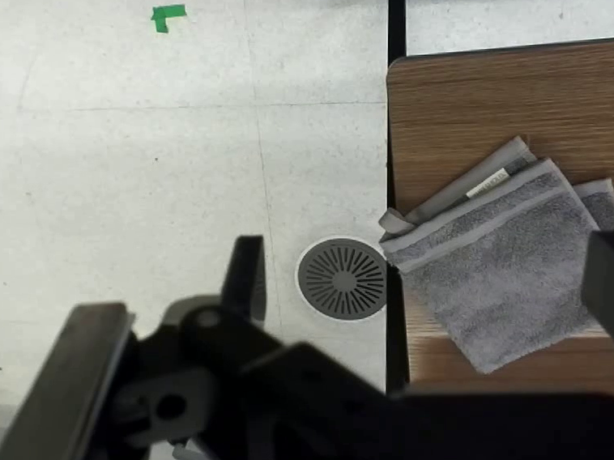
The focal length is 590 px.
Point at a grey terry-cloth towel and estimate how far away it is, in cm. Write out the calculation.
Position in the image: (487, 261)
Edge pixels: (431, 312), (597, 227)
Size in the image = sqrt((597 - 431)**2 + (312 - 227)**2) = 186 px
Physical size ~ 18.0 cm
Depth = focal length * physical size / size in the image = 590 * 18.0 / 186 = 57.1 cm
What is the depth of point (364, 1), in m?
1.210
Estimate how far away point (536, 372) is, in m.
0.624
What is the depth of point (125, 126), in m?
1.420
